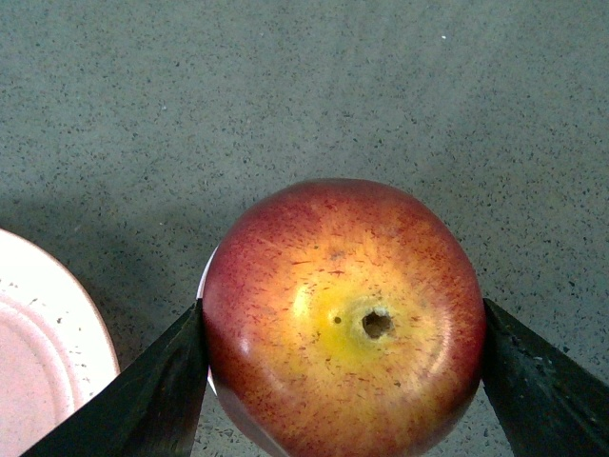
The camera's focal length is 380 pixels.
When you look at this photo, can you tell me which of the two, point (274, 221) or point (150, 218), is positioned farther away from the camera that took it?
Point (150, 218).
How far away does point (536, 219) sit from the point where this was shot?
25.5 cm.
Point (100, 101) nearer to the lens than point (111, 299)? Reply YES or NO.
NO.
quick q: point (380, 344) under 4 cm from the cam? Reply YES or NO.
NO.
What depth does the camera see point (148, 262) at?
21.5 cm.
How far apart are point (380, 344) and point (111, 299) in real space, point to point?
17.3 cm.
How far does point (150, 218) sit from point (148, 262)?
2.9 cm.
